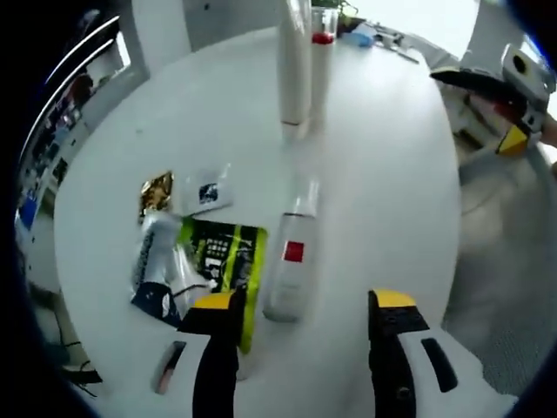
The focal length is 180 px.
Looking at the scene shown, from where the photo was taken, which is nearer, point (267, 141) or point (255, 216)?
point (255, 216)

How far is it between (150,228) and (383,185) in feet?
0.895

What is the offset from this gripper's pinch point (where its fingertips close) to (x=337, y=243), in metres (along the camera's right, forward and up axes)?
(0.039, 0.039, 0.024)

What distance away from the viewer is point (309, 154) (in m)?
0.208

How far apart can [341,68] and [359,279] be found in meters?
0.473

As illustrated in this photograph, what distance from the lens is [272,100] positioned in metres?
0.263

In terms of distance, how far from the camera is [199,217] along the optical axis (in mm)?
173

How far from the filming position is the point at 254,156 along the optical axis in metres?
0.207

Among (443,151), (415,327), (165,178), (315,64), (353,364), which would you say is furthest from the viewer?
(443,151)

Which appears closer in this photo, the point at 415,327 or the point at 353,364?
the point at 415,327

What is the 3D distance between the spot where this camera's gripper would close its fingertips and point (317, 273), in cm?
3.4

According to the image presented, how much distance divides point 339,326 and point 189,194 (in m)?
0.204

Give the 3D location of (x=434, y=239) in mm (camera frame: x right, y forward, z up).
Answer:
(154, 162, -28)

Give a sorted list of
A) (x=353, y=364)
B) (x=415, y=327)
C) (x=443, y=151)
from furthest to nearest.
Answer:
1. (x=443, y=151)
2. (x=353, y=364)
3. (x=415, y=327)

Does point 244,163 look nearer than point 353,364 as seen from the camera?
No

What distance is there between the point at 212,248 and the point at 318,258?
0.322 ft

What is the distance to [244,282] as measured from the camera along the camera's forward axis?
14.7cm

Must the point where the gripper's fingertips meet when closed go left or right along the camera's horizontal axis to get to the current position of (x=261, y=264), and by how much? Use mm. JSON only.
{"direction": "left", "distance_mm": 28}

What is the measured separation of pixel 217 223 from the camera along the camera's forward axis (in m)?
0.167

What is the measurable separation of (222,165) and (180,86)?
1.294 feet

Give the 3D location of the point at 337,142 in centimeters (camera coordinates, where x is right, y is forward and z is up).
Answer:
(5.2, 21.8, 9.1)

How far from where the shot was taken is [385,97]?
0.932 feet

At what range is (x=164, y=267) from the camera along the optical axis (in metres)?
0.148

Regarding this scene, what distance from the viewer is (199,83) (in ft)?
1.079

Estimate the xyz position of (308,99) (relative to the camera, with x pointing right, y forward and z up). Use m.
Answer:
(0.013, 0.168, 0.121)

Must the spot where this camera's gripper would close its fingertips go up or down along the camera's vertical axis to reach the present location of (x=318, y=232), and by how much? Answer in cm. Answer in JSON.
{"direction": "up", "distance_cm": 3.4}

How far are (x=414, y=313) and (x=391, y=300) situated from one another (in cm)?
1.9
